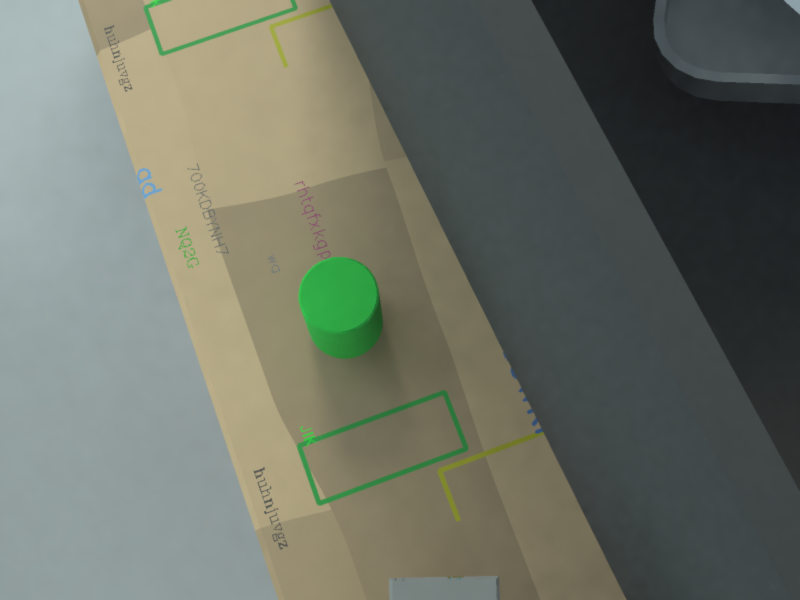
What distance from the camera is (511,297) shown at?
364 mm

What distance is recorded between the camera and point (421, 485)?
407 mm

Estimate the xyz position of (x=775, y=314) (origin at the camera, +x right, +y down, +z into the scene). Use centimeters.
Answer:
(12.0, 0.5, 41.7)

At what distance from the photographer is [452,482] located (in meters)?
0.407

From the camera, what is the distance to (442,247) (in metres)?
0.429

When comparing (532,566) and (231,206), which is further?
(231,206)

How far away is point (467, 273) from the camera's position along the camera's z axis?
421 mm

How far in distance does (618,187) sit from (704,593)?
100 mm

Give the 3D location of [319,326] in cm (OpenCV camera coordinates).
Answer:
(-2.4, 0.8, 38.9)

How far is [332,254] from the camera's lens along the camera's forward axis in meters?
0.429

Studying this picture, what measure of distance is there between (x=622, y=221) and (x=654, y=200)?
0.184 meters

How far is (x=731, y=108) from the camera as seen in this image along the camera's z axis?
1.434 ft

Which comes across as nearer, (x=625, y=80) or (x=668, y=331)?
(x=668, y=331)

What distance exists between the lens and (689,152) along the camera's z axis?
433 millimetres

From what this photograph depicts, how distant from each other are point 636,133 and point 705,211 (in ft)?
0.115

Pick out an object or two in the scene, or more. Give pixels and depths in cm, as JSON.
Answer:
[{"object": "cylinder", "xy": [341, 307], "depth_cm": 39.0}]

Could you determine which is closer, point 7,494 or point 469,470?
point 469,470

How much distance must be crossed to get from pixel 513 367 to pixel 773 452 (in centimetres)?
17.9
